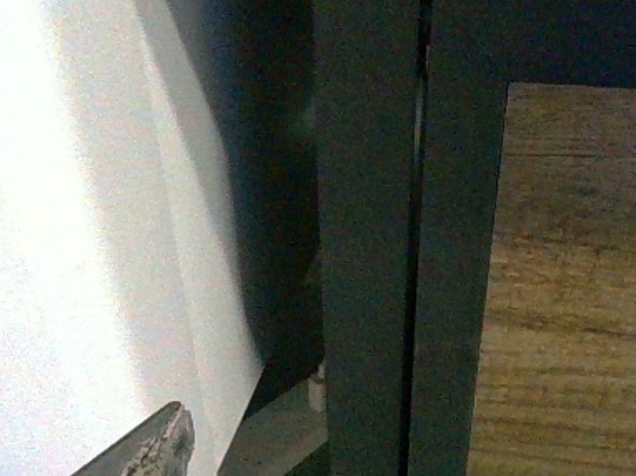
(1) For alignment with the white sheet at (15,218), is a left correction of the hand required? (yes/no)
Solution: yes
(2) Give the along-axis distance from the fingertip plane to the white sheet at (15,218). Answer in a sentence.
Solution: The remaining forward travel before the fingers are even with the white sheet at (15,218) is 90 mm.
